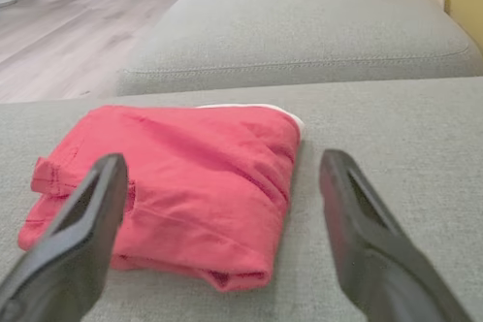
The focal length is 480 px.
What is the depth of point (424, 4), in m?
0.820
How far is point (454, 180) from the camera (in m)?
0.301
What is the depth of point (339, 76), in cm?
66.8
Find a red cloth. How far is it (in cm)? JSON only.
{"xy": [209, 154], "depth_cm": 28.1}
